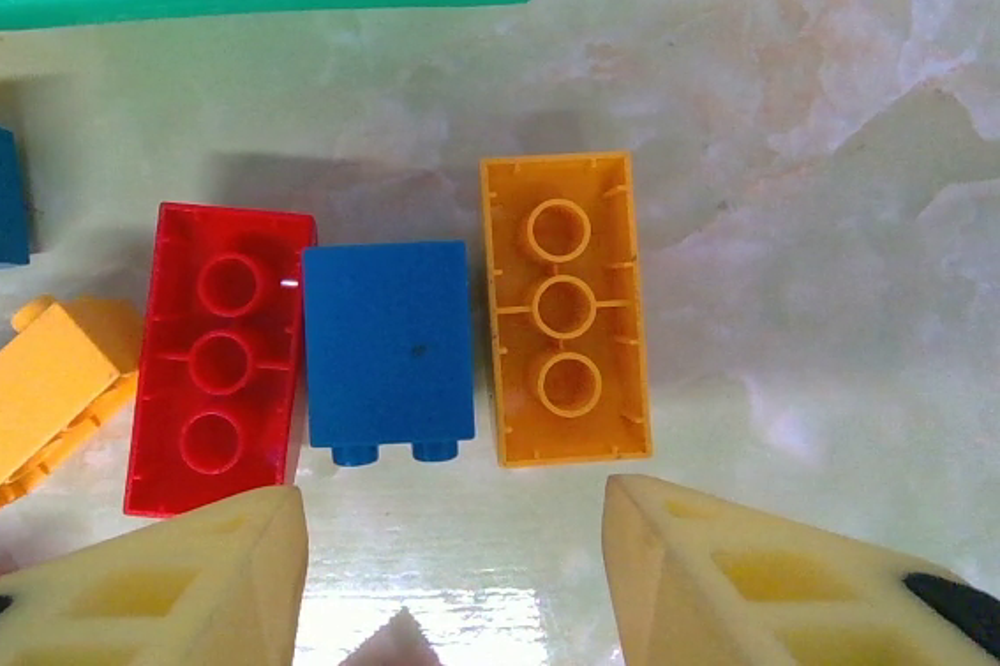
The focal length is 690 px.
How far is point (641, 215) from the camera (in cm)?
16.7
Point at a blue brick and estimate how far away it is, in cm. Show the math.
Position in the image: (390, 367)
Edge pixels: (384, 246), (393, 443)
Apparent size = sqrt((393 - 384)^2 + (443 - 246)^2) = 197 px
True size: about 3.8 cm
Depth = focal length * true size / apparent size = 690 * 3.8 / 197 = 13.3 cm
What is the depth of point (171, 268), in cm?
14.4
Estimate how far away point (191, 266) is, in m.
0.146
